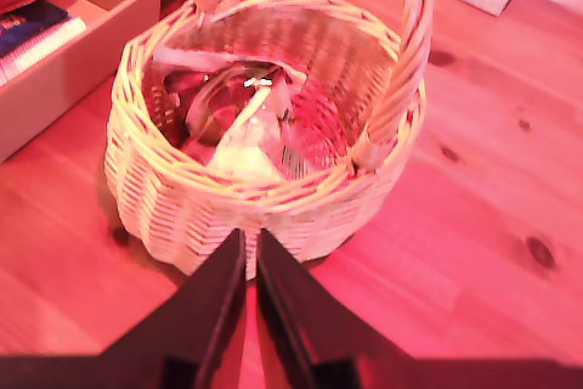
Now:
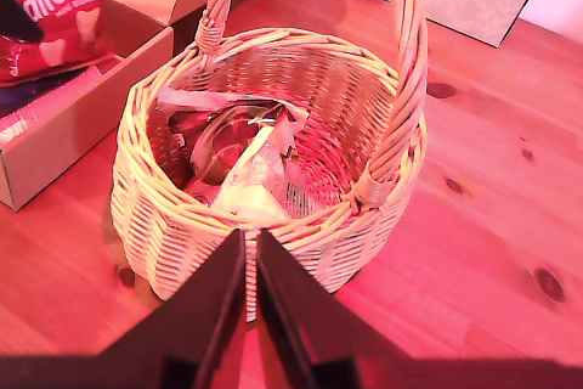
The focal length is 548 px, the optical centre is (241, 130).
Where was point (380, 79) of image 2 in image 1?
[381, 43]
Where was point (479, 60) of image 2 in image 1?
[479, 28]
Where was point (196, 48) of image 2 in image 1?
[193, 5]
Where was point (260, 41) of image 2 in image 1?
[259, 1]
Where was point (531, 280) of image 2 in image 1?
[522, 248]
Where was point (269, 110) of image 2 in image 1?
[266, 72]
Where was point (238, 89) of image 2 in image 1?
[235, 50]
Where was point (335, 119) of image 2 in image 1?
[333, 84]
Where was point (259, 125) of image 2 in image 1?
[256, 87]
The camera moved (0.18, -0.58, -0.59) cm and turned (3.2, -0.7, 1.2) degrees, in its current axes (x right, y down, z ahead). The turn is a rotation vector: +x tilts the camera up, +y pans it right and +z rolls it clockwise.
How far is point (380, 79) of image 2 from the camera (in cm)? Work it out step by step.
In image 1: (381, 43)
Lens distortion: small
Corrected for the turn = (381, 43) rotated by (-3.2, 0.7, -1.2) degrees = (386, 71)
Disparity in y = 71 − 79 = -8 px, too small to triangulate
Estimated depth ≈ 40.7 cm
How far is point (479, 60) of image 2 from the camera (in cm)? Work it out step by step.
In image 1: (479, 28)
Lens distortion: small
Corrected for the turn = (479, 28) rotated by (-3.2, 0.7, -1.2) degrees = (483, 54)
Disparity in y = 54 − 60 = -6 px, too small to triangulate
Estimated depth ≈ 64.7 cm
